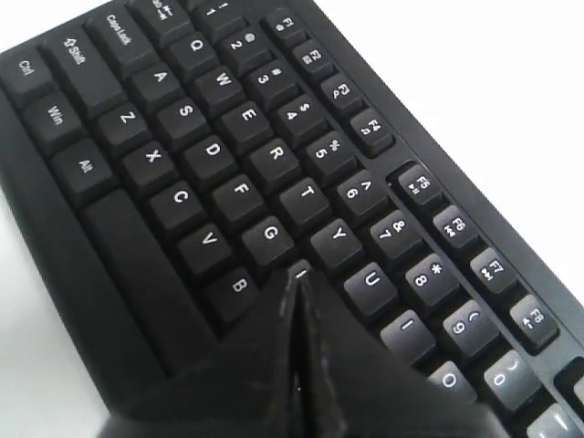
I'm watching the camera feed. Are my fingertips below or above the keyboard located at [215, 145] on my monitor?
below
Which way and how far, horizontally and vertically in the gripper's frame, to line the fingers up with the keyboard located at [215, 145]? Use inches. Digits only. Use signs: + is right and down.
[-1.1, -1.4]
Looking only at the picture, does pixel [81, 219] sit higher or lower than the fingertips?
higher
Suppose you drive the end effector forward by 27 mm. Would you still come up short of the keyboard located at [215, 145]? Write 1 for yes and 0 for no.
1
